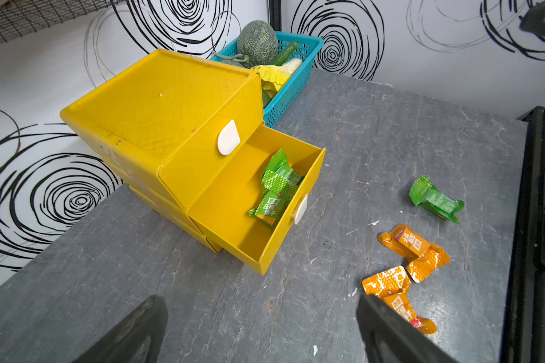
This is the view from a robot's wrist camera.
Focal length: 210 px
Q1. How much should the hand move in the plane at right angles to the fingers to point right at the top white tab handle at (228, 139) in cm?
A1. 4.0 cm left and 2.0 cm up

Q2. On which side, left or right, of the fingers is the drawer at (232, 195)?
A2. Left

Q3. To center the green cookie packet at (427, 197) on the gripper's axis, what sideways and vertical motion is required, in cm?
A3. 30.5 cm right and 9.9 cm down

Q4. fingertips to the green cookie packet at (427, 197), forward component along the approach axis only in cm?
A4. 26.4 cm

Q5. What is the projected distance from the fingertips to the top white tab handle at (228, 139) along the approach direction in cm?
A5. 19.7 cm

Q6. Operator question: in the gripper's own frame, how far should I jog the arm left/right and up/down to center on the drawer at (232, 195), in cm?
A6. 4.6 cm left and 8.1 cm down

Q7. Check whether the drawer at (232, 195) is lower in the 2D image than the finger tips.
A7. No

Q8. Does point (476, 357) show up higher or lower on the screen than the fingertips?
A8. Lower

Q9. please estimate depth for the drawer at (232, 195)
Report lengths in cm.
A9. 34.5 cm

